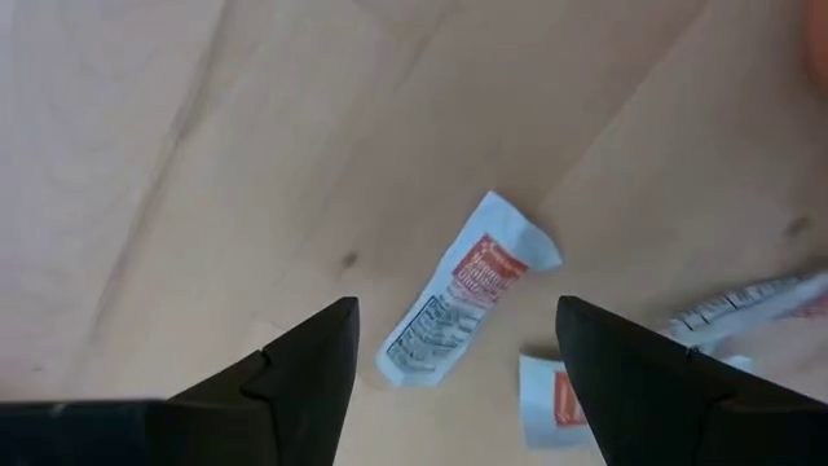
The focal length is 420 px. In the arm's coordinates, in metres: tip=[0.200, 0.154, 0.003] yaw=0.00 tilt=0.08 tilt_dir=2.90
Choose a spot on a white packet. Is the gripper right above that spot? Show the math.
White packet: at (465, 311)
Going straight down, the gripper lands at: (456, 283)
Gap right in the picture: about 0.003 m
Gap up in the picture: about -0.009 m
Picture right, in the arm's axes = (cos(yaw), sin(yaw)) = (cos(0.00), sin(0.00)) = (1.000, 0.000)
Picture up, in the arm's axes = (-sin(yaw), cos(yaw)) = (0.000, 1.000)
Move = gap right * picture right + gap up * picture up = 0.003 * (1.000, 0.000) + (-0.009) * (0.000, 1.000) = (0.003, -0.009) m
Target = tip + move = (0.200, 0.154) + (0.003, -0.009) = (0.203, 0.145) m
Distance to move = sqrt(0.003^2 + (-0.009)^2) = 0.009 m
Lined up (within 0.02 m)? 0.009 < 0.02, so yes
